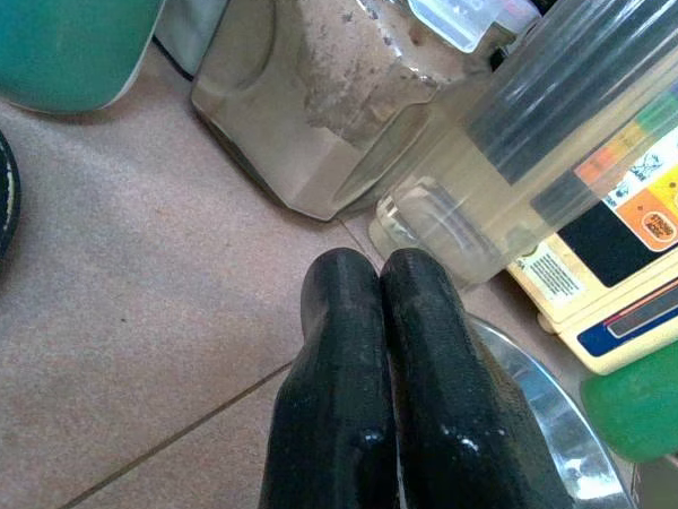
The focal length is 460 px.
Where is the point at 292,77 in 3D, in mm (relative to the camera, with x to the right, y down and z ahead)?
(-21, -80, 206)

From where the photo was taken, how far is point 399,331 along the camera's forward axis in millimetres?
72

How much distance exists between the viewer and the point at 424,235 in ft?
0.86

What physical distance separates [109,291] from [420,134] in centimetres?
15.2

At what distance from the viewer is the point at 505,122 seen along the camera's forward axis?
221 mm

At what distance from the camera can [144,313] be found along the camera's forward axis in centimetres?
16.8

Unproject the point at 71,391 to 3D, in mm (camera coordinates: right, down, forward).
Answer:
(-82, 42, 141)

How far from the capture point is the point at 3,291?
0.15 meters

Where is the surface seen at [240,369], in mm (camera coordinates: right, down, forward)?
(-38, 45, 177)

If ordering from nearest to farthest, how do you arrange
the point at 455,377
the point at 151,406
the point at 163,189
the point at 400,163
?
the point at 455,377, the point at 151,406, the point at 163,189, the point at 400,163

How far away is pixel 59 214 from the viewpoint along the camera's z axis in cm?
17.1

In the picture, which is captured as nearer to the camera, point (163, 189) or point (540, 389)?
point (163, 189)

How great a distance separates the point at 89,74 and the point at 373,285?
0.554 feet

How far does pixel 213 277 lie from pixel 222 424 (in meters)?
0.06

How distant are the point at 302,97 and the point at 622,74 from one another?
0.14 m

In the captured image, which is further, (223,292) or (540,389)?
(540,389)

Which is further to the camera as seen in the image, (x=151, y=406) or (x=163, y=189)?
(x=163, y=189)

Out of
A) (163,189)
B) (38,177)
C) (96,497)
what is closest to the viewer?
(96,497)

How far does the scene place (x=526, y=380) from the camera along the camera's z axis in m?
0.24

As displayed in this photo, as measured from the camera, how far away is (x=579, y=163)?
23.4 cm

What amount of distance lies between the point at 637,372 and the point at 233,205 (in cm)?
26.6

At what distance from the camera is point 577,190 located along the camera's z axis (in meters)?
0.25
